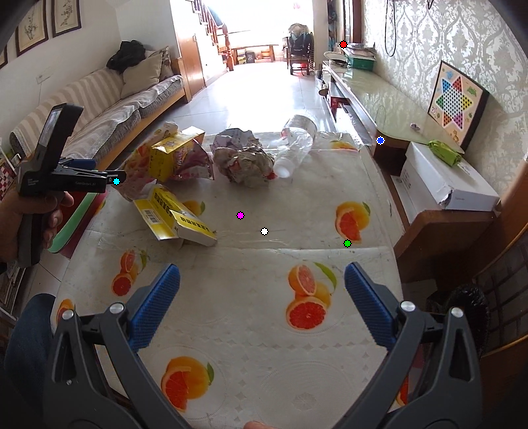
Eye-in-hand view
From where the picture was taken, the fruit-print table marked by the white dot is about 0.265 metres away.
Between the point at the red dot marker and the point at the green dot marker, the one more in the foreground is the point at the green dot marker.
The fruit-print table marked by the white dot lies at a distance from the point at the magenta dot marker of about 0.046 metres.
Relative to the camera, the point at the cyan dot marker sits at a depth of 0.226 metres.
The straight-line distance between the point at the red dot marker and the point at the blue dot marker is 2.000 metres.
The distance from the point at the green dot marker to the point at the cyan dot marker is 0.319 metres.
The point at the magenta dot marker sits 0.288 metres from the camera.
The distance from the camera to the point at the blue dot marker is 0.538 metres.
